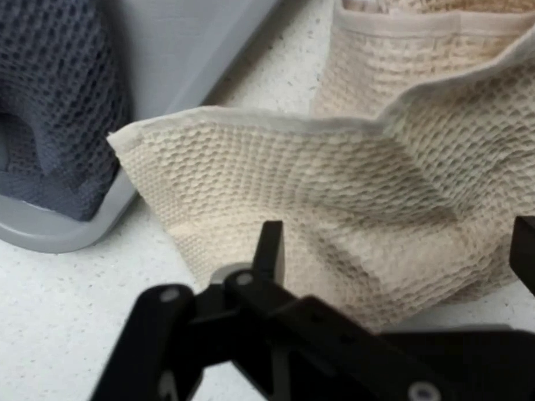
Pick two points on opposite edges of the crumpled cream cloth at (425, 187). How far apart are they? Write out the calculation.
Real span ~ 13.7 cm
Endpoints: (330, 31), (489, 291)
Span in the image = sqrt((489 - 330)**2 + (291 - 31)**2) = 305 px
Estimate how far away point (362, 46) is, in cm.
14.9
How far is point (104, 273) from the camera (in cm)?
27.3
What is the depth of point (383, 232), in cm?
18.9
